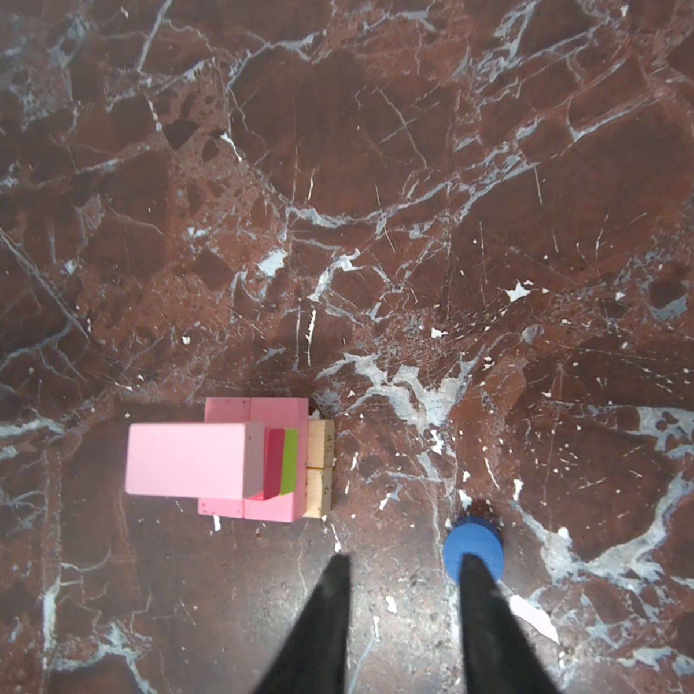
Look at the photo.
<question>Along the gripper's forward direction, how far do the fingertips have left to the pink bar at column 189, row 460 in mm?</question>
<answer>70</answer>
<question>Is the pink bar at column 189, row 460 sitting left or right of the fingertips?</question>
<answer>left</answer>
